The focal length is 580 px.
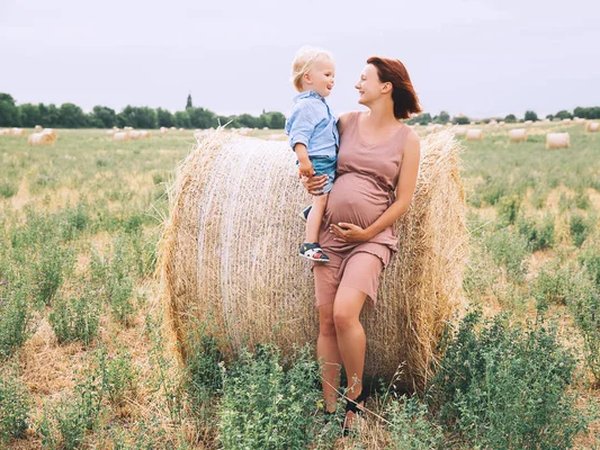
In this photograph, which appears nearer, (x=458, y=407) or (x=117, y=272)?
(x=458, y=407)

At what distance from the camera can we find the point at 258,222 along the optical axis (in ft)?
13.5

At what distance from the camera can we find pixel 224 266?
4.14 meters

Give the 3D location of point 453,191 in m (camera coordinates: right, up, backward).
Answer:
(1.17, 0.25, -4.38)

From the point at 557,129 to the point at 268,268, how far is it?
4175 cm

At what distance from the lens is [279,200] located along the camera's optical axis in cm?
414

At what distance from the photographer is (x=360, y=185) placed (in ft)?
12.3

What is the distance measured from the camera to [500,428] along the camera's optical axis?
3.13 metres

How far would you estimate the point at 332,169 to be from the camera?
389 centimetres

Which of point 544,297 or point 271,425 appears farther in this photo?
point 544,297

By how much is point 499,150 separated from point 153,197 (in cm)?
1803

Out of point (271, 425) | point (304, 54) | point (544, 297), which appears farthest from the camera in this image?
point (544, 297)

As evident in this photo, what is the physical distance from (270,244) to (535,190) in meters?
9.22

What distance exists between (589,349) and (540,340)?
0.83 meters

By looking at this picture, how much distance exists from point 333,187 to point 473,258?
366 centimetres

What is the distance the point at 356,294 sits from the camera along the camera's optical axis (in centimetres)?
356

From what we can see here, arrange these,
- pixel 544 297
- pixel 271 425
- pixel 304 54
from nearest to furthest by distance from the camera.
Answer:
1. pixel 271 425
2. pixel 304 54
3. pixel 544 297

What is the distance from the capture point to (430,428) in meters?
3.64

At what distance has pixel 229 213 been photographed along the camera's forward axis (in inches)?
165

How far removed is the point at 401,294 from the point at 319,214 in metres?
0.79

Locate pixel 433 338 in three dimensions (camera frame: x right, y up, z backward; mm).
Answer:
(960, -811, -4111)

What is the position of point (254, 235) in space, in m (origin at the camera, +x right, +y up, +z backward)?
(-0.32, -0.08, -4.10)
